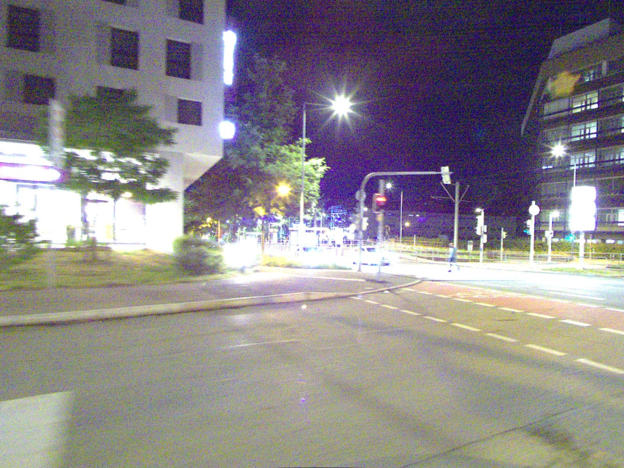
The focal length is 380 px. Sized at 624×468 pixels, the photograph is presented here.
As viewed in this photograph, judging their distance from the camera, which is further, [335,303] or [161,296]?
[335,303]

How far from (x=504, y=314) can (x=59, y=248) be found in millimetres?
14656

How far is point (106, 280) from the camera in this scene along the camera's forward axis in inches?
350

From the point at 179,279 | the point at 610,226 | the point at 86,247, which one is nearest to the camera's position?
the point at 179,279

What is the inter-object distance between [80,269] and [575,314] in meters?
12.2

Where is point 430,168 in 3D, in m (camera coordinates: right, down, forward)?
(7.06, -3.74, 22.64)

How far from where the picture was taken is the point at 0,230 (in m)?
9.81

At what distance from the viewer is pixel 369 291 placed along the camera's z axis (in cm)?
1046

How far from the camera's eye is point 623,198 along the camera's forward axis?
47526mm

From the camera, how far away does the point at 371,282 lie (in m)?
11.9

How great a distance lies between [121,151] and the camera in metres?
13.3

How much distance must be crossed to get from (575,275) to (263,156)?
22.3 m

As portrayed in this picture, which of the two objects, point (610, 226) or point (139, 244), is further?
point (610, 226)

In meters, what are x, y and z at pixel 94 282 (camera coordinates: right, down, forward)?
(-4.85, 1.04, 8.67)

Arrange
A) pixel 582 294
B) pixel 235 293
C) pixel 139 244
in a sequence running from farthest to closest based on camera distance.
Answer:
pixel 139 244 → pixel 582 294 → pixel 235 293

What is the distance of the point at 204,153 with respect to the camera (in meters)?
21.0

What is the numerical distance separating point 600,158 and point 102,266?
193 ft

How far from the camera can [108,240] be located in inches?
607

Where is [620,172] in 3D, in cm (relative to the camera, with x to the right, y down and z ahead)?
(3930, -755, 4799)

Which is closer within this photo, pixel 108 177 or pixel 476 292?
pixel 476 292

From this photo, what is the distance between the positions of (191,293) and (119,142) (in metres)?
7.07

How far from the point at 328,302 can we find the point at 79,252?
34.4 feet

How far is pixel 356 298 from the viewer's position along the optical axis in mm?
8988
